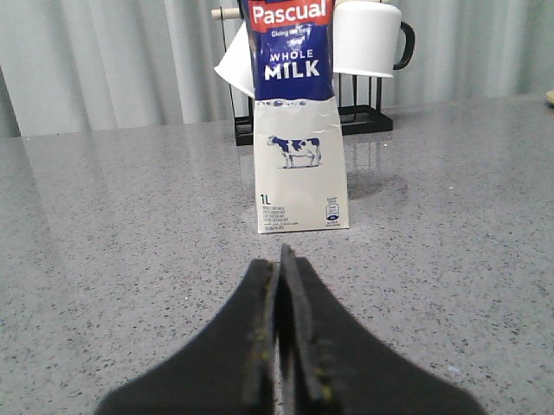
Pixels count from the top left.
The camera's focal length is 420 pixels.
> Camera distance of the spot at x=22, y=382 in centimetres?
The spot at x=22, y=382 has a depth from the camera of 21.8 cm.
> distance from the spot at x=315, y=107 to the spot at x=297, y=57 in centimetres?
The Euclidean distance from the spot at x=315, y=107 to the spot at x=297, y=57 measures 3.6 cm.
> What's the camera's distance to the spot at x=175, y=58 in centimetres?
The distance from the camera to the spot at x=175, y=58 is 73.4 cm.
> Please compare the spot at x=34, y=396 and the spot at x=212, y=211 and say which is nearer to the camera.
The nearer to the camera, of the spot at x=34, y=396 and the spot at x=212, y=211, is the spot at x=34, y=396.
> The spot at x=297, y=57 or the spot at x=284, y=220: which one is nearer the camera?
Of the spot at x=297, y=57 and the spot at x=284, y=220, the camera is closer to the spot at x=297, y=57.
> Can you measure the spot at x=284, y=220 to the spot at x=22, y=382 in centimetres?
The direct distance between the spot at x=284, y=220 and the spot at x=22, y=382 works out to 19.6 cm.
> What distance is the spot at x=315, y=107 from the camera at in centimetres?
The distance between the lens and the spot at x=315, y=107 is 29.5 cm.
